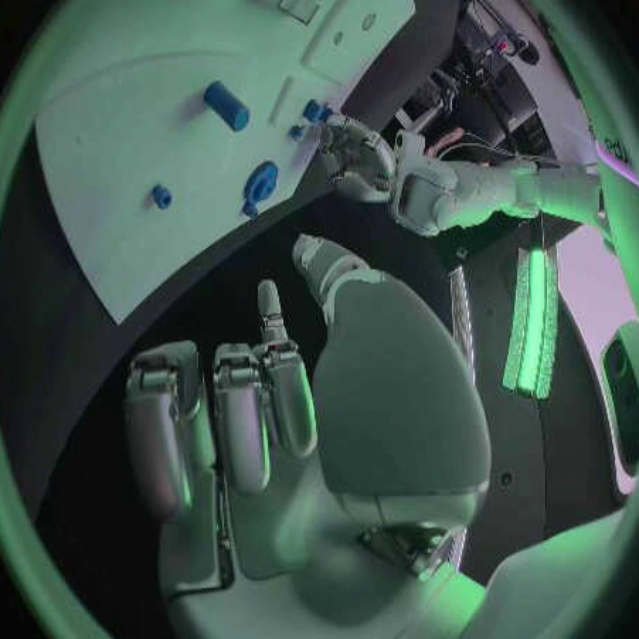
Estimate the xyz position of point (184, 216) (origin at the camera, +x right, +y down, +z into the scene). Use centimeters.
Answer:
(-14.8, -9.2, 16.8)

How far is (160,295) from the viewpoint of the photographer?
0.228 m

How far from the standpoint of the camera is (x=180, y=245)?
0.643 ft

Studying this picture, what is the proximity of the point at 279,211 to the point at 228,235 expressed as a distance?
17.0 centimetres

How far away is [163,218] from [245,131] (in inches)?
4.33

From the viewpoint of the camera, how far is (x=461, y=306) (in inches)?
74.10

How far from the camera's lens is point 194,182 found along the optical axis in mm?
147

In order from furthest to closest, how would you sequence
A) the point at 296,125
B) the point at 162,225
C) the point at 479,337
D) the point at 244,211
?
the point at 479,337 > the point at 244,211 > the point at 296,125 > the point at 162,225

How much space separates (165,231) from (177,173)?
6.0 cm

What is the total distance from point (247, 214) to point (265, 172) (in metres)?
0.067

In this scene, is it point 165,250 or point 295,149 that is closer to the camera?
point 165,250

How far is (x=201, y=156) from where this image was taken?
0.430 feet

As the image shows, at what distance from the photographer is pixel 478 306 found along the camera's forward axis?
170.6 centimetres

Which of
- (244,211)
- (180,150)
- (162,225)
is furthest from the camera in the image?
(244,211)

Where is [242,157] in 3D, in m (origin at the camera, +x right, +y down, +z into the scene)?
(-0.091, -0.154, 0.186)

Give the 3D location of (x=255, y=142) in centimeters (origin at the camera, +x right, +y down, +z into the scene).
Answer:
(-7.6, -16.9, 18.3)

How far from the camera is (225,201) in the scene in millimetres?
223

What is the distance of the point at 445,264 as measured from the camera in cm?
230.0

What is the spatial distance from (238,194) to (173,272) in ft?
0.416

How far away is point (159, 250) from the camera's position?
0.162 m

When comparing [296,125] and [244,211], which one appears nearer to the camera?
[296,125]

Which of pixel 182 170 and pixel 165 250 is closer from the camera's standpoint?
pixel 182 170

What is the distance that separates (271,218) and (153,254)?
31.2cm
